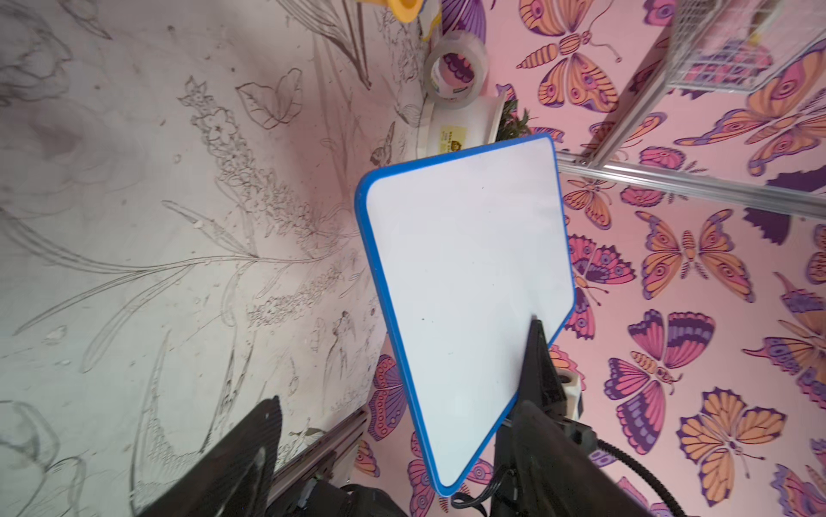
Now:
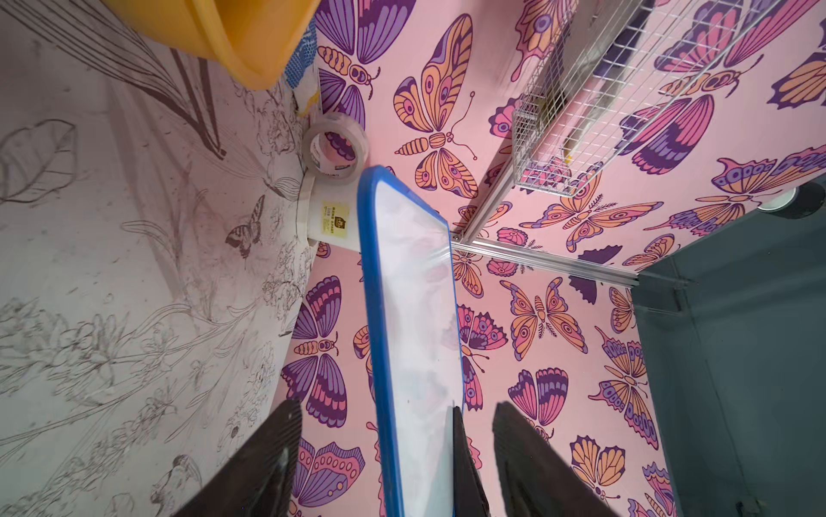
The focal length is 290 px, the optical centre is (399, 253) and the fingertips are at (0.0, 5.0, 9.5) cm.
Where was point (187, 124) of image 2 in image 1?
[350, 62]
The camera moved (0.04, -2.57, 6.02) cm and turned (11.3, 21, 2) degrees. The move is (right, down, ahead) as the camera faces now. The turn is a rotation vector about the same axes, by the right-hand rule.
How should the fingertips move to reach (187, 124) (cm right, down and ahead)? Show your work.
In image 1: (350, 62)
Lens distortion: small
With the camera's turn undone = (350, 62) rotated by (-11.3, -21, -2) degrees = (234, 120)
Disparity in x = 234 - 187 = 47 px
Pixels from centre = 234 - 399 = -165 px
Depth = (focal length × move right - pixels from centre × move ahead) / disparity = (290 × 0.04 - (-165) × 6.02) / 47 = (11.6 - (-993.3)) / 47 = 1004.9 / 47 = 21.4 cm
Right of the camera ≈ -15.6 cm
Down from the camera ≈ -8.9 cm
From the fingertips = (right, down, depth) - fingertips = (-15.6, -8.9, 21.4) - (0.0, 5.0, 9.5) = (-15.6, -13.9, 11.9) cm
Between the fingers? no
